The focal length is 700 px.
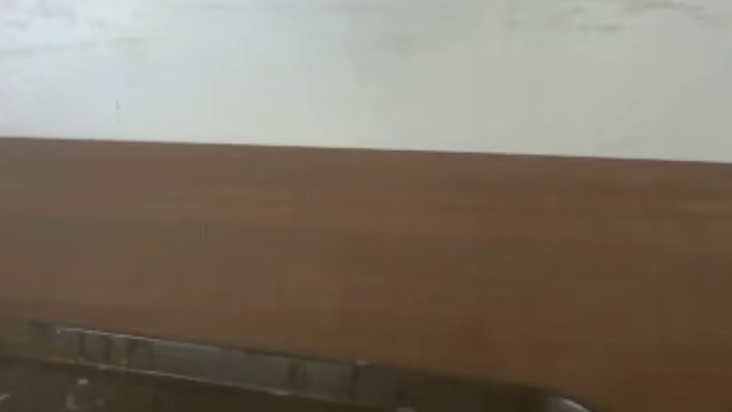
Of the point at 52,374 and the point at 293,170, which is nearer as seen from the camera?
the point at 52,374

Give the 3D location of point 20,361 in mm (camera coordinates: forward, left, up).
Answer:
(384, 182, -83)

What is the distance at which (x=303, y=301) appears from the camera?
42.9cm

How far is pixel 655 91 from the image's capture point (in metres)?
0.57

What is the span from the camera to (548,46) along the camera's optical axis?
56.7 cm

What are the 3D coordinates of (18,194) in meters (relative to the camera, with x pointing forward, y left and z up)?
(0.581, 0.275, 0.009)

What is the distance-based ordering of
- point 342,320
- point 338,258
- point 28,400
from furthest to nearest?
point 338,258, point 342,320, point 28,400

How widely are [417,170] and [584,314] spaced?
22.9 centimetres

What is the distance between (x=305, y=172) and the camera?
1.956ft

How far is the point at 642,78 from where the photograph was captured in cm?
56.5

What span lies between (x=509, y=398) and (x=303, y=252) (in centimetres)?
19.4

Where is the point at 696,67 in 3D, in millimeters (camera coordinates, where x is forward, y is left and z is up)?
(553, -273, 114)

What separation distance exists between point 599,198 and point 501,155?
0.356 ft

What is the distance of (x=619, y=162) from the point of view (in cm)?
59.1

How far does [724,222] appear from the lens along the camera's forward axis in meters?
0.49

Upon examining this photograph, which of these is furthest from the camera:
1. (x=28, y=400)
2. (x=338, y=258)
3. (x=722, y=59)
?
(x=722, y=59)

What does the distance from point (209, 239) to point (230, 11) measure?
0.21 m

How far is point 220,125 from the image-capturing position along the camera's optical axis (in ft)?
2.13

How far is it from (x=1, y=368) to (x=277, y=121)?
32.4 cm

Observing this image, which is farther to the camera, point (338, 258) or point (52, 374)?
point (338, 258)

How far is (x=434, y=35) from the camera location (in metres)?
0.58

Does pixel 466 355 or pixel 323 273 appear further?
pixel 323 273

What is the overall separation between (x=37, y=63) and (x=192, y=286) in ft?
1.07
